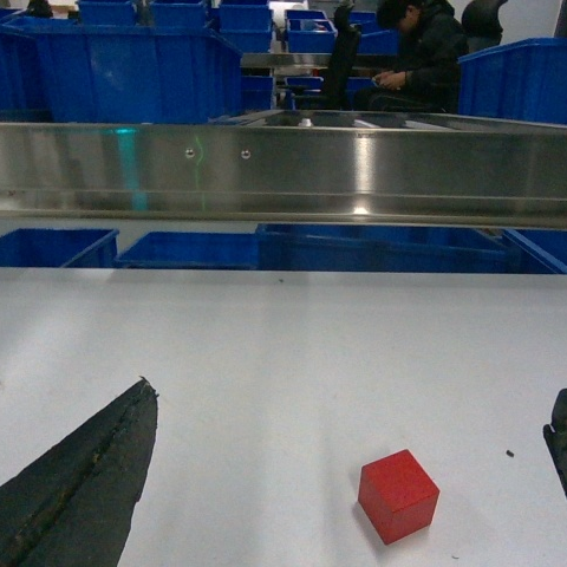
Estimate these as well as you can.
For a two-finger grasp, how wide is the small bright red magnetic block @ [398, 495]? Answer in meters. 0.045 meters
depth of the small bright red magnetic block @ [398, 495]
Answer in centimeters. 27.7 centimeters
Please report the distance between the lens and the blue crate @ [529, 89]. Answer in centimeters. 91.7 centimeters
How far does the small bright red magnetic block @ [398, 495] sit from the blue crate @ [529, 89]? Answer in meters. 0.905 meters
